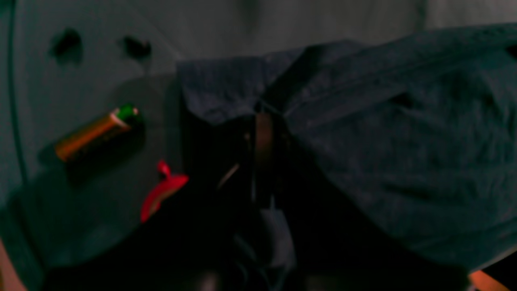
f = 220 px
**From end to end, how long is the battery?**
That's around 56 mm.

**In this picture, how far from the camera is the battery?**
That's 132 mm.

